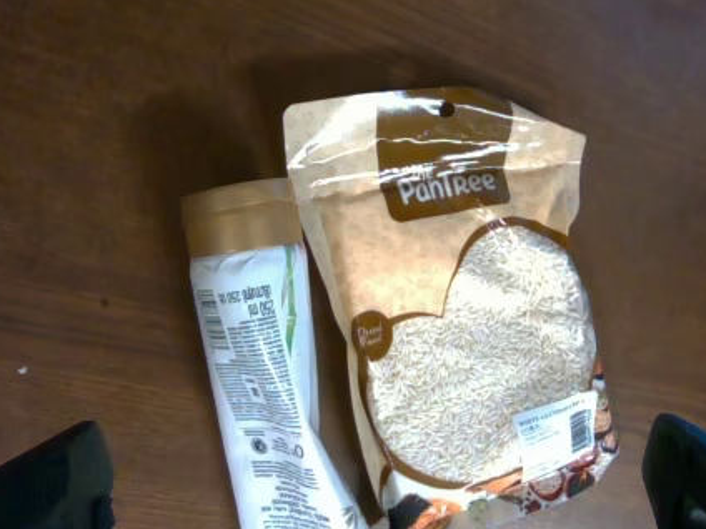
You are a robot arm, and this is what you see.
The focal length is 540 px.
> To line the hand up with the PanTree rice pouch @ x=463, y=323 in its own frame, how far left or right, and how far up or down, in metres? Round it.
0.04 metres right, then 0.08 metres down
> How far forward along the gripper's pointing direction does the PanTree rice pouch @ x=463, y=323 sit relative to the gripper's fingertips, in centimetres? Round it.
16 centimetres
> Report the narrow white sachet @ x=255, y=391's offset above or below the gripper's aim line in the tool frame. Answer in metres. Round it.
0.07 metres down
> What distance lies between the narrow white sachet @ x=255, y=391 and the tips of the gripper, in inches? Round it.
5 inches
